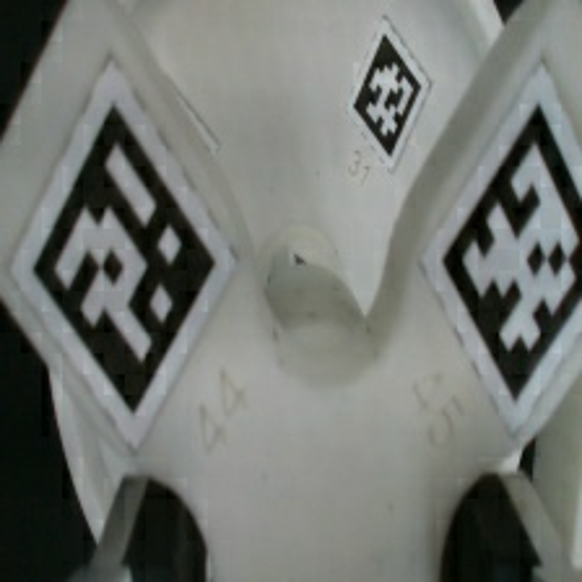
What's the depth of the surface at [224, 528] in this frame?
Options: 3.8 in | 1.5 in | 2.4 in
2.4 in
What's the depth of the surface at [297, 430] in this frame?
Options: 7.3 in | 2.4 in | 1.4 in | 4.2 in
2.4 in
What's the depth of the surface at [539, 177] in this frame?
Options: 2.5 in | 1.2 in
2.5 in
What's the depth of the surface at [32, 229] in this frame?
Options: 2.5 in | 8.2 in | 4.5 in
2.5 in
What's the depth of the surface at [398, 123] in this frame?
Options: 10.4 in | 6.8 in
6.8 in
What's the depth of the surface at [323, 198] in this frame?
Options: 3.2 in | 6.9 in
6.9 in
